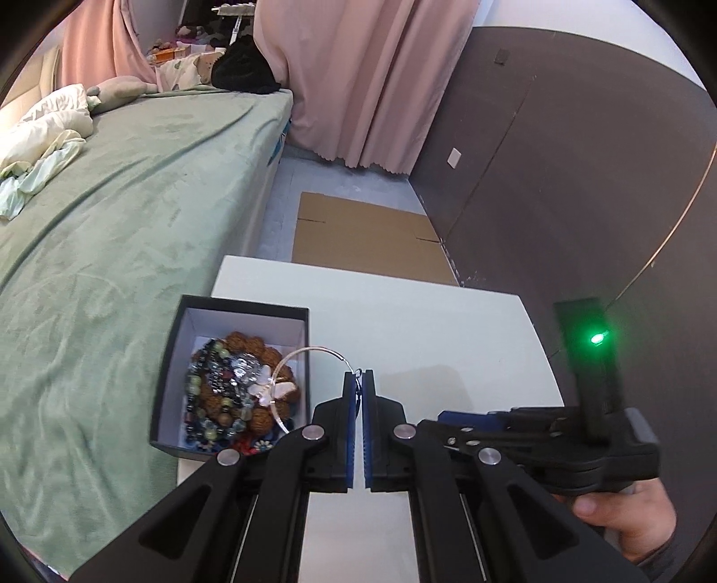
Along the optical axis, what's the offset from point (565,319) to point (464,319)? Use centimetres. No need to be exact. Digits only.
23

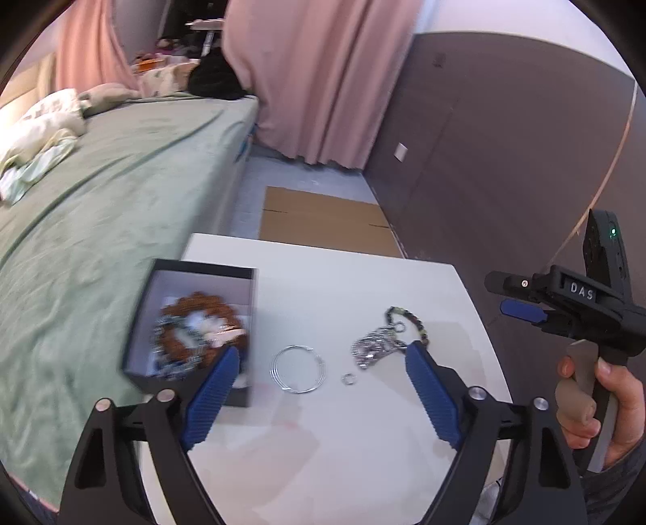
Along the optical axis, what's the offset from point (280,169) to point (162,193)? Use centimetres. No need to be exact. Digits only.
-113

